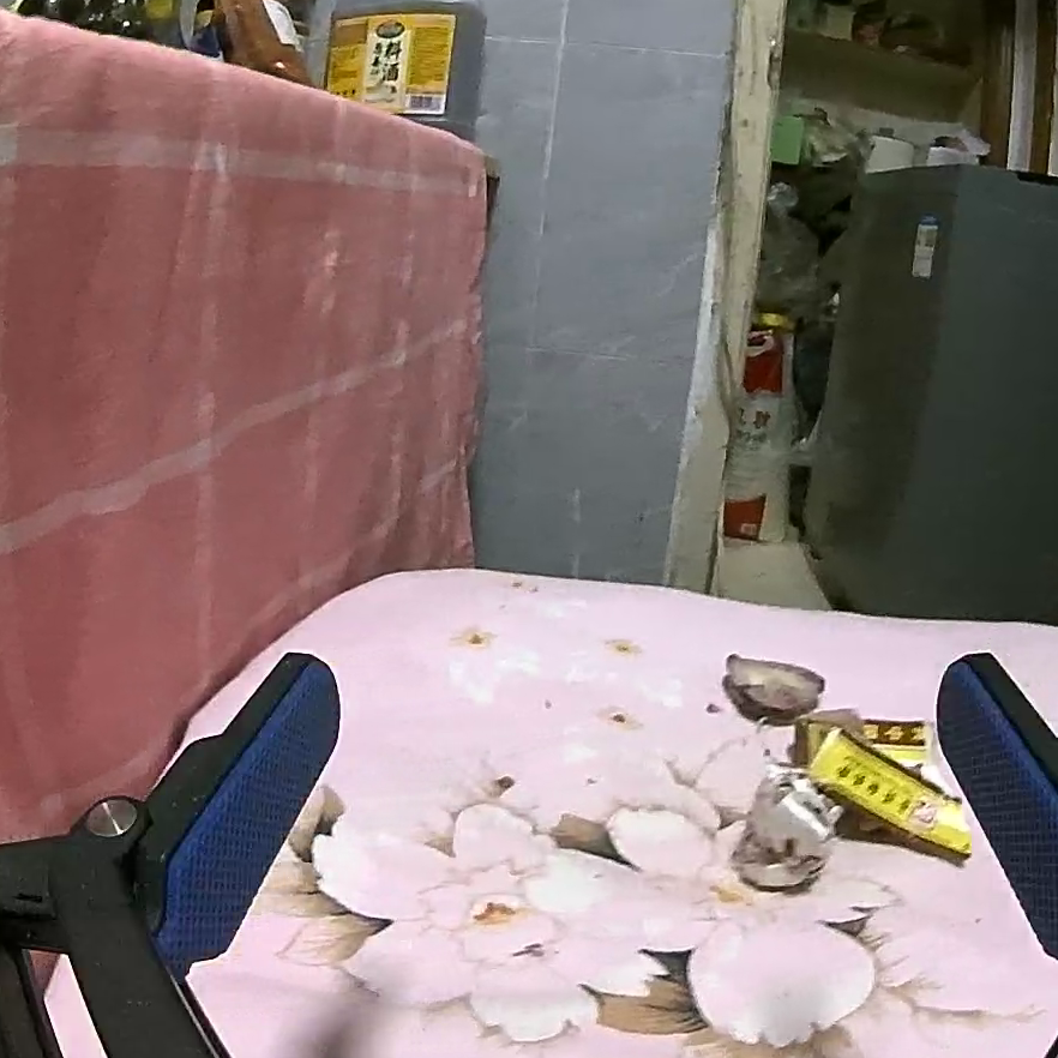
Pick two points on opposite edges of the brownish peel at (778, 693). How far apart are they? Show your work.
True span ≈ 4.4 cm
Edge pixels: (722, 684), (821, 701)
Apparent span = √((821 - 722)² + (701 - 684)²) = 100 px
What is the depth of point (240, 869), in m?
0.068
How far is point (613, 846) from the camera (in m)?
0.213
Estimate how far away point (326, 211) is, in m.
0.312
